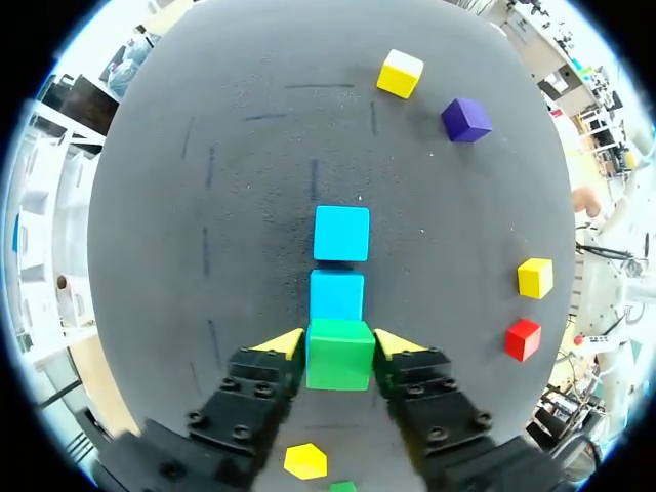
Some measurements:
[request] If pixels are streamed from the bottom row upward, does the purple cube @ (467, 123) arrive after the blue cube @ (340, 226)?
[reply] yes
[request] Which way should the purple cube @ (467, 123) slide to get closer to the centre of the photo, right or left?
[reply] left
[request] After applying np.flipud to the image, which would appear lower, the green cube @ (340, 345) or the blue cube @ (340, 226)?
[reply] the blue cube
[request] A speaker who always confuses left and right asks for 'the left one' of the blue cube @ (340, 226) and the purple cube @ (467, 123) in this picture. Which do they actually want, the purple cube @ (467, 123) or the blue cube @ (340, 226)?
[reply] the purple cube
